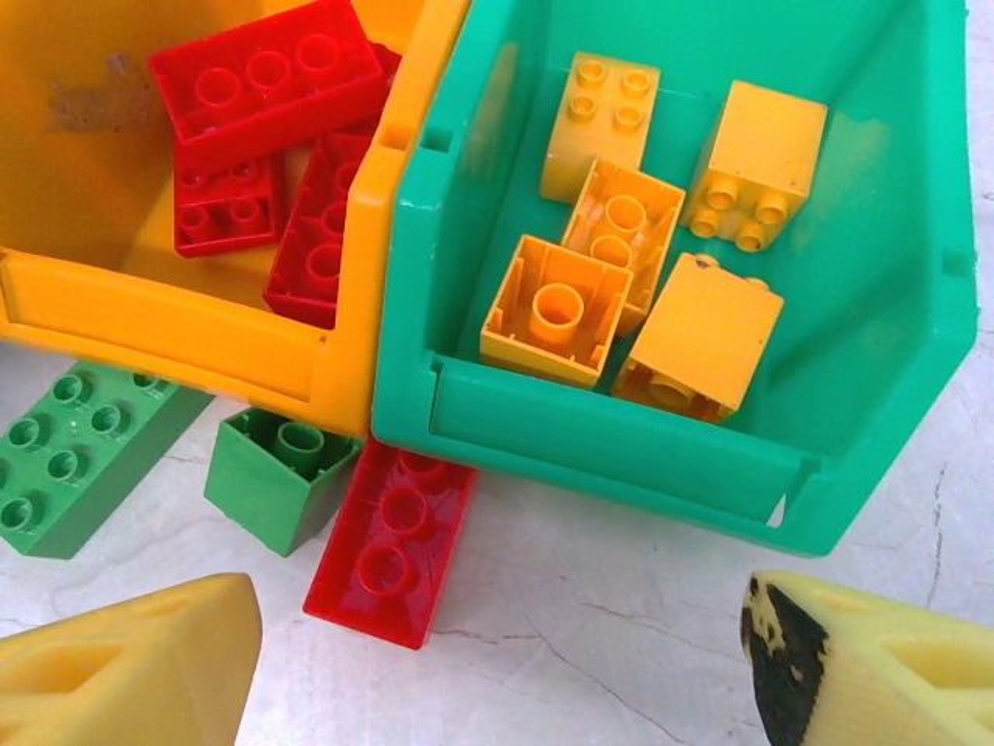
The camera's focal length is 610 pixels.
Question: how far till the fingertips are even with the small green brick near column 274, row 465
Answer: about 6.3 cm

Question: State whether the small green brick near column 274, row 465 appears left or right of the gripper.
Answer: left

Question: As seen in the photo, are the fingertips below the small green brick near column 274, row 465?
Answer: yes

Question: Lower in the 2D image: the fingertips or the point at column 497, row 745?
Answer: the point at column 497, row 745

